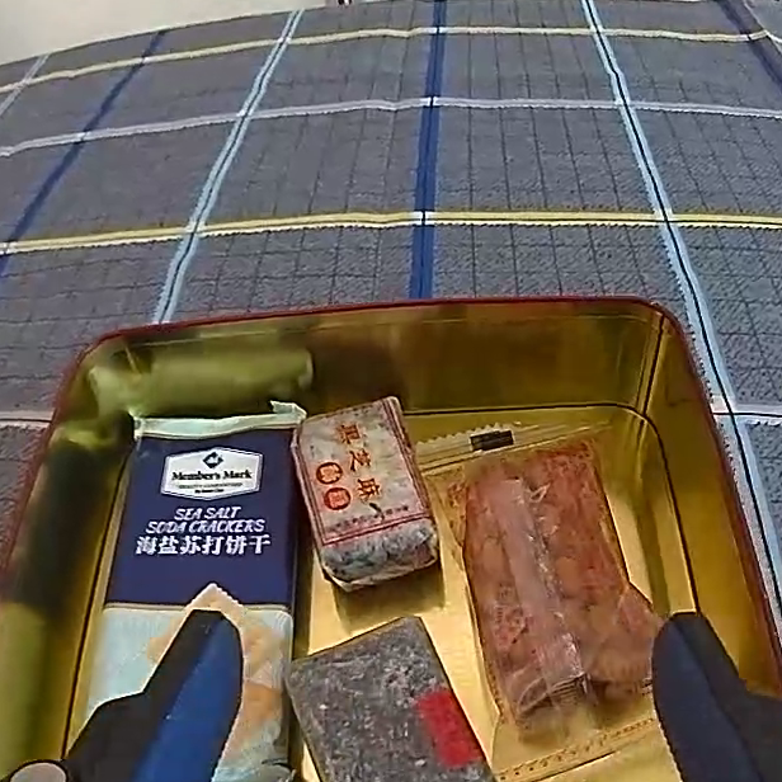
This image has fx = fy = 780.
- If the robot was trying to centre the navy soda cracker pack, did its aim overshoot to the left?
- No.
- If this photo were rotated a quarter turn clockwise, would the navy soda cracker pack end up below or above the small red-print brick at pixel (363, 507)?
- Above.
